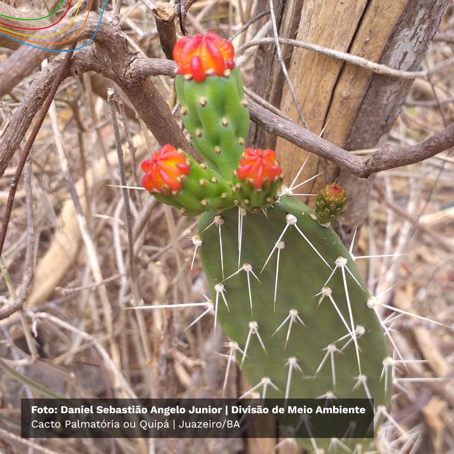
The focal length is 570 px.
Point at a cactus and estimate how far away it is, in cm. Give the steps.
Position in the image: (270, 248)
Opposite edges: (174, 51), (365, 452)
Apparent size = sqrt((365 - 174)^2 + (452 - 51)^2) = 444 px
True size ≈ 14.5 cm
Distance from the camera = focal length * true size / apparent size = 570 * 14.5 / 444 = 18.6 cm
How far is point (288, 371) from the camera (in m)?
0.23
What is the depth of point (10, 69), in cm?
12.5
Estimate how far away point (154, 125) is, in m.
0.17
